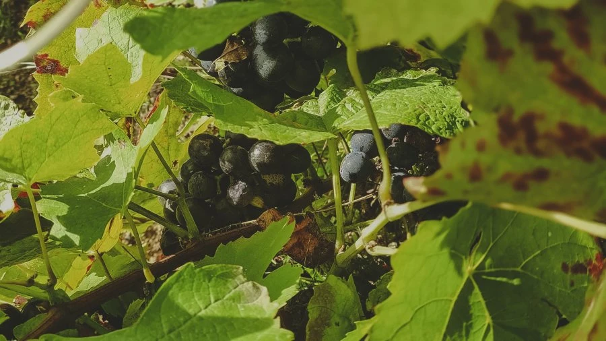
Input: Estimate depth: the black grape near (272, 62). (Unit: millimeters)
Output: Roughly 338 mm.
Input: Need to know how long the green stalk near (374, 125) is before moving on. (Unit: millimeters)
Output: Roughly 53 mm.
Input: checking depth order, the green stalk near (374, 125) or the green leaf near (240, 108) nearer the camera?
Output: The green stalk.
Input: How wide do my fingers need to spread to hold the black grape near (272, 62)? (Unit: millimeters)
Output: Roughly 15 mm.
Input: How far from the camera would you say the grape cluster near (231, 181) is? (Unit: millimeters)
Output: Roughly 360 mm.
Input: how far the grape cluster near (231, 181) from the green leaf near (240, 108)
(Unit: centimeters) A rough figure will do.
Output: Roughly 5 cm.
